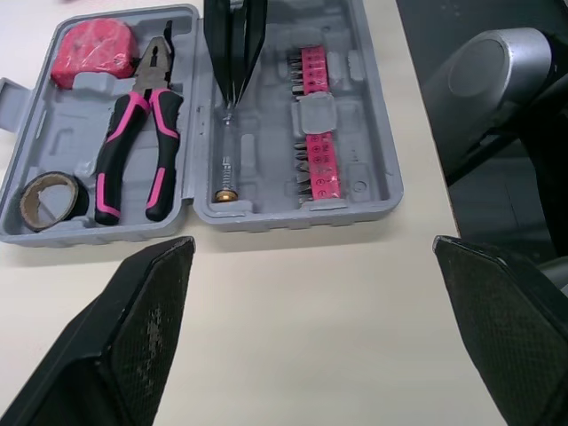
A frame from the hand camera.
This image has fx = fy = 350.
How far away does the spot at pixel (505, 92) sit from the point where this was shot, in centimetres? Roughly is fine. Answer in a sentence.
The distance between the lens and the spot at pixel (505, 92) is 30 centimetres.
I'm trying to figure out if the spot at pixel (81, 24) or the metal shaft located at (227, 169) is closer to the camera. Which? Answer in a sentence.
Of the spot at pixel (81, 24) and the metal shaft located at (227, 169), the lower depth value goes to the metal shaft located at (227, 169).
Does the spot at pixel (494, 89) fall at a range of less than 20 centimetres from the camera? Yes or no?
No.
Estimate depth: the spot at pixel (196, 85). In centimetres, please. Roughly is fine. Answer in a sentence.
Relative to the camera, the spot at pixel (196, 85) sits at a depth of 24 centimetres.
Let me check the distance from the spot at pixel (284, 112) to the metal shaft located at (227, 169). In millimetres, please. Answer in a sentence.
The metal shaft located at (227, 169) lies at a distance from the spot at pixel (284, 112) of about 59 millimetres.
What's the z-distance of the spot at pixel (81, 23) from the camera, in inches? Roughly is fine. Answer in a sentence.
The spot at pixel (81, 23) has a depth from the camera of 11 inches.
